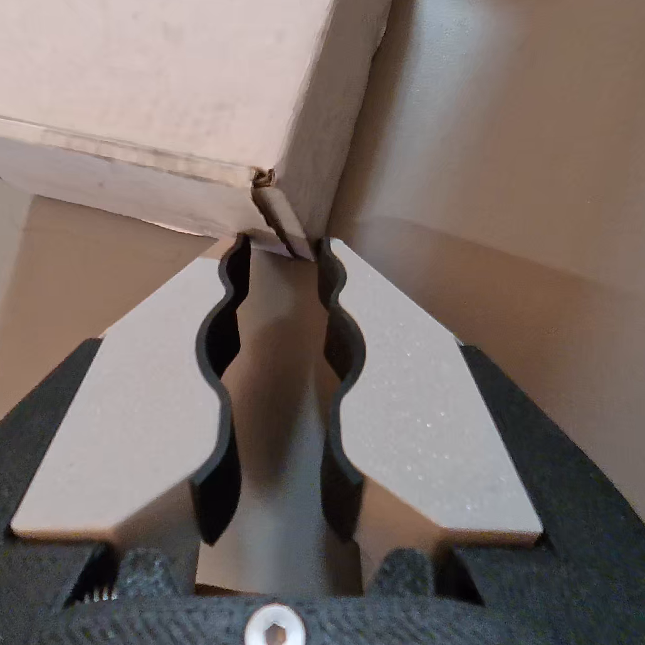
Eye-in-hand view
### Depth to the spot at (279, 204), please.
approx. 117 mm

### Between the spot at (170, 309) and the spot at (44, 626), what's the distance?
approx. 60 mm

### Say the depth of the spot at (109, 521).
approx. 64 mm

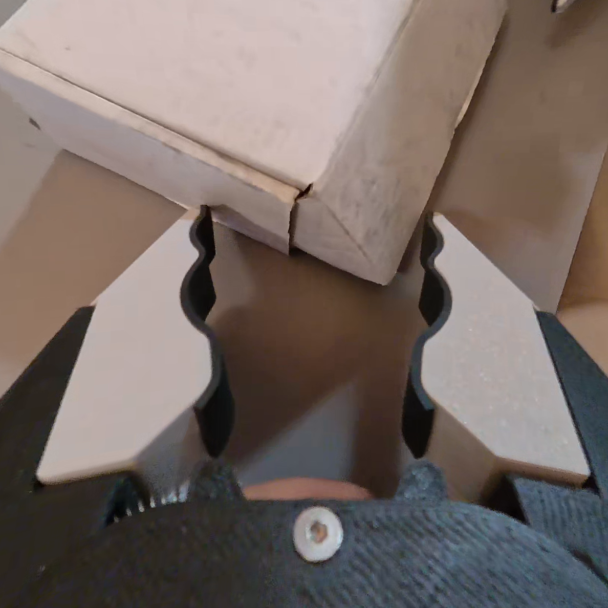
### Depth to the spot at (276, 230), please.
approx. 136 mm

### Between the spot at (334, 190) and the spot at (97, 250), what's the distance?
approx. 100 mm

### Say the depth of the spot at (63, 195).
approx. 163 mm

